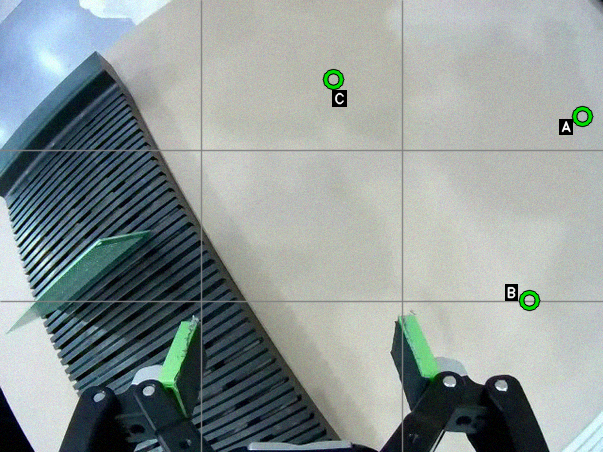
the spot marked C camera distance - 263 millimetres
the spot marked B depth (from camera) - 226 millimetres
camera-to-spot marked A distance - 238 millimetres
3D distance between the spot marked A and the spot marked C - 251 millimetres
